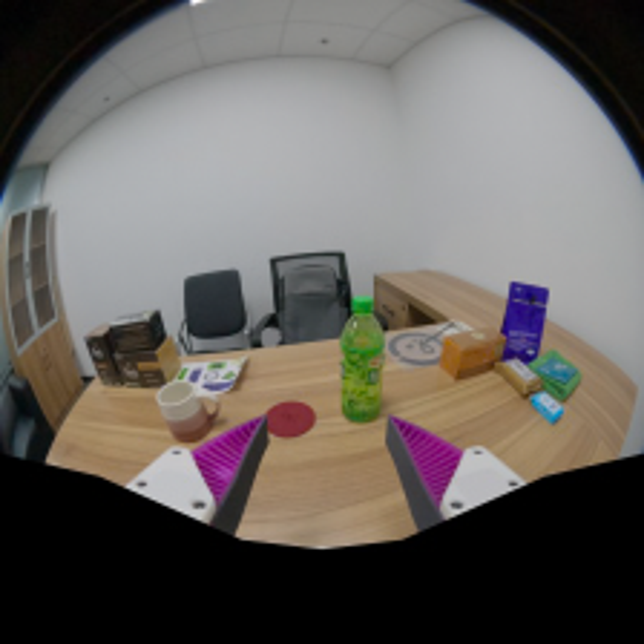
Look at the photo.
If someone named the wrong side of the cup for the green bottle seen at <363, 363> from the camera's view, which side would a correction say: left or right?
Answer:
right
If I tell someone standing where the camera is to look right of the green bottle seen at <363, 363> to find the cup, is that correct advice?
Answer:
no
